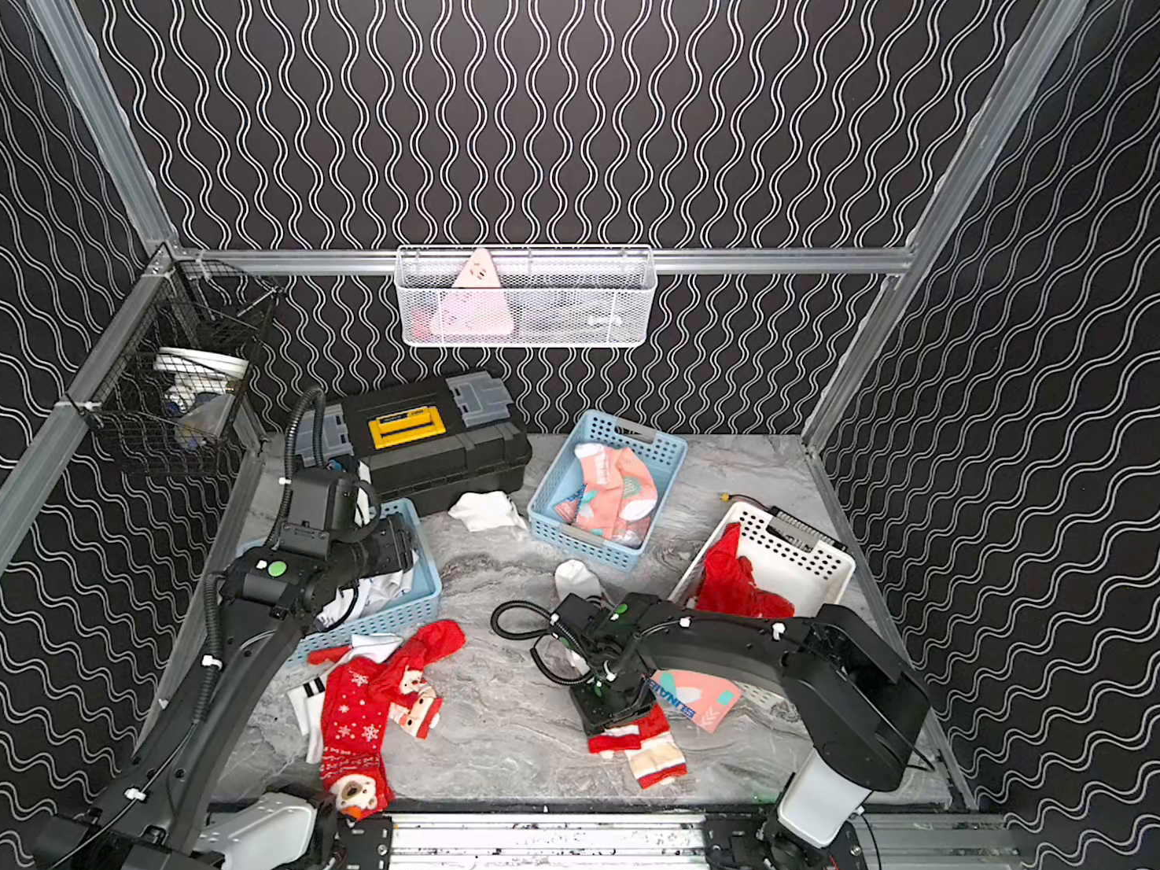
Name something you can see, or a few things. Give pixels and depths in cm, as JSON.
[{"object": "pink triangle card", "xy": [476, 305], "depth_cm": 88.2}]
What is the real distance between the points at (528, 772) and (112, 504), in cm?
69.3
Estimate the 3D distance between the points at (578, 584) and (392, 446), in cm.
38.4
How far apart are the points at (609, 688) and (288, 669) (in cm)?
50.3
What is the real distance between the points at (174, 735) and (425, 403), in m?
0.693
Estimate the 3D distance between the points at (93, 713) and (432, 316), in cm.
72.6
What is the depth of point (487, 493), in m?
1.090
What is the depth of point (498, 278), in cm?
92.8
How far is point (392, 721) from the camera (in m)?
0.858
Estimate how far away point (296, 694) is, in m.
0.883
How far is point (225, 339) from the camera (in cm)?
94.8
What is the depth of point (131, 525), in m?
0.863
